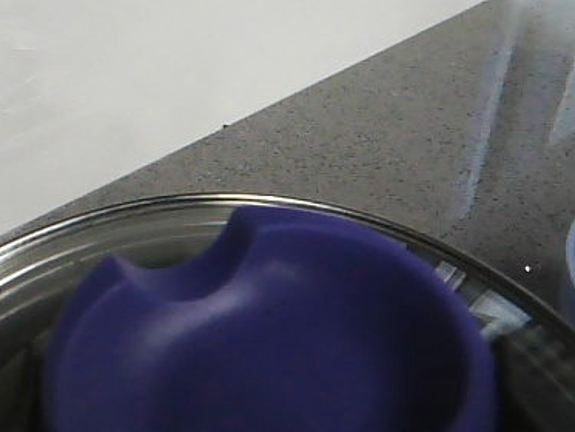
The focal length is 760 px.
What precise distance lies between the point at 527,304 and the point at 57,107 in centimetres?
28.8

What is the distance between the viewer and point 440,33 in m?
0.636

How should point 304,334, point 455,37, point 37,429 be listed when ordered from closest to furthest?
point 37,429 → point 304,334 → point 455,37

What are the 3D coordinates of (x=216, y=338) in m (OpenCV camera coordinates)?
(-0.011, 0.018, 0.115)

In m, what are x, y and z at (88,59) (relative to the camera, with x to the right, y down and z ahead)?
(-0.104, -0.082, 0.394)

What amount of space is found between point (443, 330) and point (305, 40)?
439 millimetres

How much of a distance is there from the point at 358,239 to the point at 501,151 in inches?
16.12

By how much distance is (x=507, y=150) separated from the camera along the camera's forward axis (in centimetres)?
51.1

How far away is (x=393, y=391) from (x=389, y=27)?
0.523m

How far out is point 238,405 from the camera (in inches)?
4.28

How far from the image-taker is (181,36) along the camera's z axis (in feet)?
1.428

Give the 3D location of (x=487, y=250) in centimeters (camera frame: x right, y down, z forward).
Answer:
(11.2, 1.9, 43.1)

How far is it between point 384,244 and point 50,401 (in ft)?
0.182

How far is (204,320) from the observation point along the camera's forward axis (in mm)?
116

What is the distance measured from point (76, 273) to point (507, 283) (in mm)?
104

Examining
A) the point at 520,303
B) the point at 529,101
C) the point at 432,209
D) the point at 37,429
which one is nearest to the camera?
the point at 37,429

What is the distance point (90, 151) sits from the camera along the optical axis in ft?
1.403

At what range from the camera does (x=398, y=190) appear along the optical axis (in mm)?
468

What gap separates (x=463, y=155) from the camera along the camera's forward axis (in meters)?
0.504

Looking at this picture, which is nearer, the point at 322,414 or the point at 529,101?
the point at 322,414

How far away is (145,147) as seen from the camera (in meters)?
0.461

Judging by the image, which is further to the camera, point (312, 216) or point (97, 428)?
point (312, 216)

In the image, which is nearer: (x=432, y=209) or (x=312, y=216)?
(x=312, y=216)
